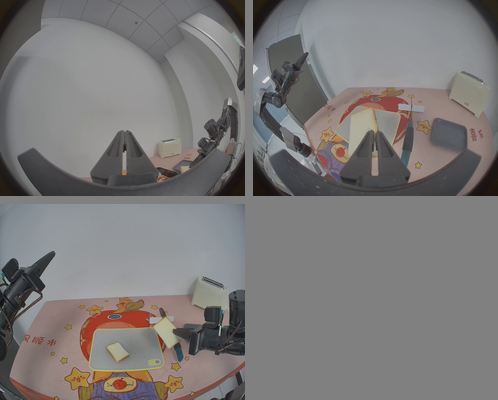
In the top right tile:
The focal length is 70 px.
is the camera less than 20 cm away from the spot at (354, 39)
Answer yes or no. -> no
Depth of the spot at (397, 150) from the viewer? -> 17.7 cm
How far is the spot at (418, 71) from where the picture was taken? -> 35.8 cm
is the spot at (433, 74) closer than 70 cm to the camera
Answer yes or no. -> yes
